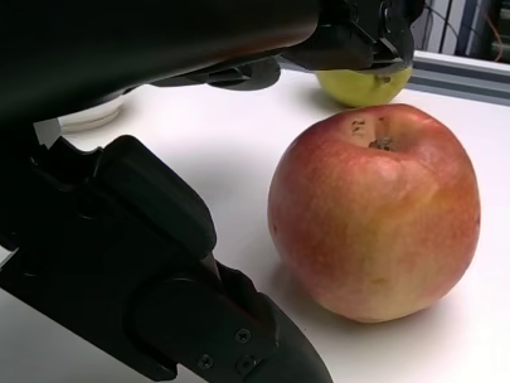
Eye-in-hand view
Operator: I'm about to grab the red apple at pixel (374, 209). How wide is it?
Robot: 6.1 cm
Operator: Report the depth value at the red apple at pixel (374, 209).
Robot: 12.6 cm
